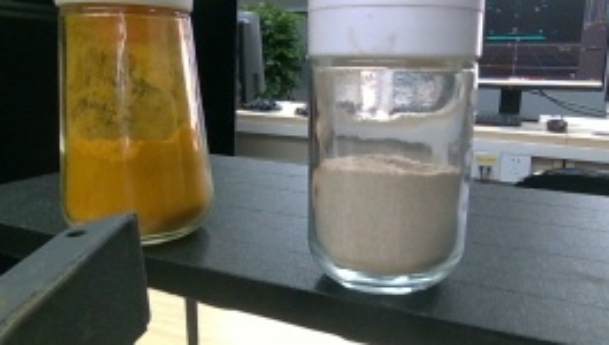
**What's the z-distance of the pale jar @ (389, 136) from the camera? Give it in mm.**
165

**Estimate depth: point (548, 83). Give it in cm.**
168.8

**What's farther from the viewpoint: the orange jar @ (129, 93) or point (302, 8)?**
point (302, 8)

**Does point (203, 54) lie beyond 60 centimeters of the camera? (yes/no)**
Yes.

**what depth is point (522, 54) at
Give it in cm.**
171.0

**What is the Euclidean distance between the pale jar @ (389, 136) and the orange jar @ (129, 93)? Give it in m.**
0.116

